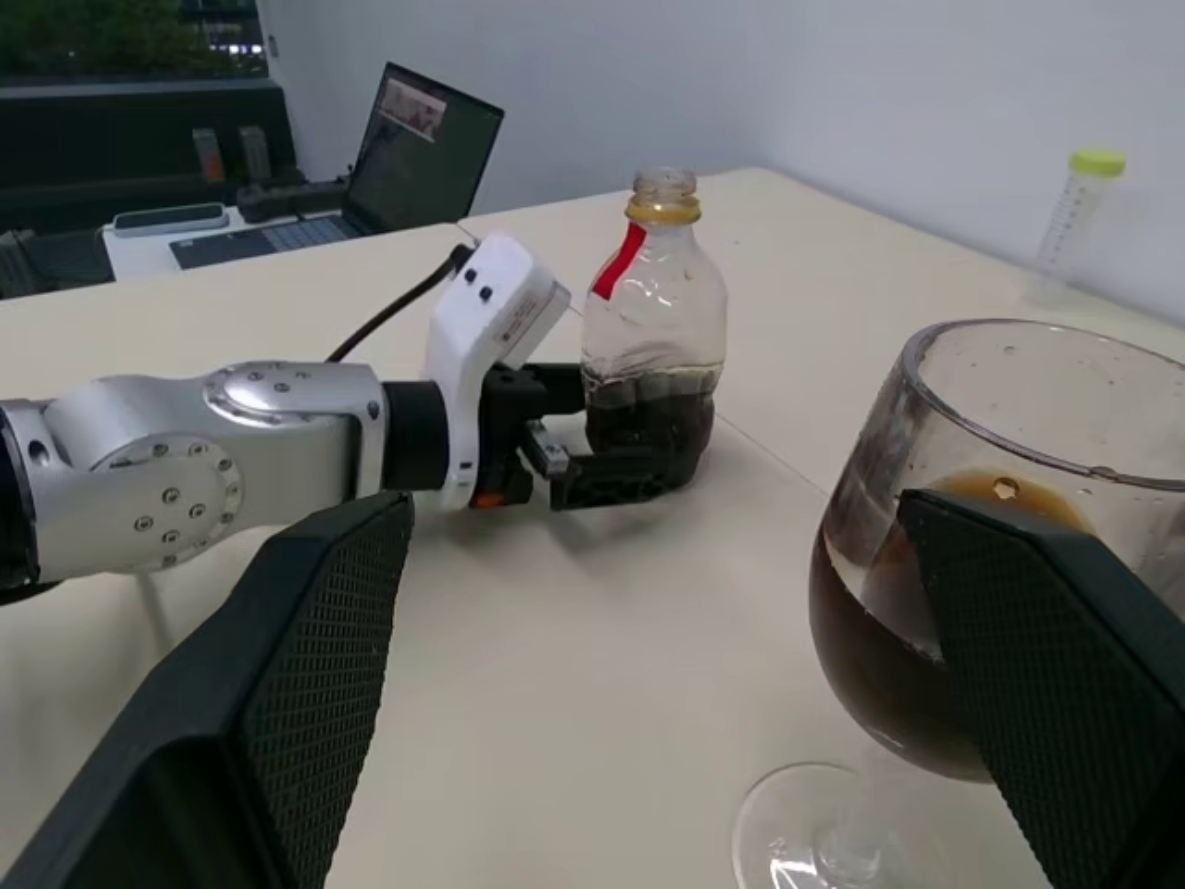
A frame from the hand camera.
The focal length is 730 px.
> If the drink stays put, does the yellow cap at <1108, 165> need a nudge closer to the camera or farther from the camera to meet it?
closer
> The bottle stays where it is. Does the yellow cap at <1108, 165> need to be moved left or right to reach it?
left
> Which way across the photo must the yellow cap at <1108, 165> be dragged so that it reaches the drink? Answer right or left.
left
